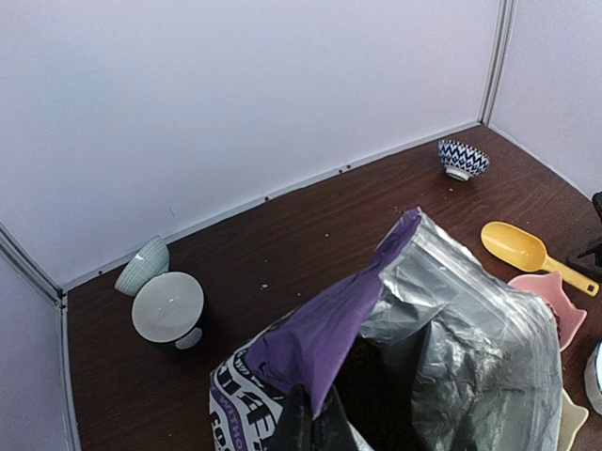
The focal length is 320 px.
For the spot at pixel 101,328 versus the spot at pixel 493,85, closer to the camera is the spot at pixel 101,328.
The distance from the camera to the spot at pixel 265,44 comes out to 440 mm.
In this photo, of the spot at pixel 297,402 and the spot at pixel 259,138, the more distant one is the spot at pixel 259,138.
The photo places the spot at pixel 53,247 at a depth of 456 mm.
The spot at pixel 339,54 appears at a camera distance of 506 mm.
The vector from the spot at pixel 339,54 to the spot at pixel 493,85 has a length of 530 mm.
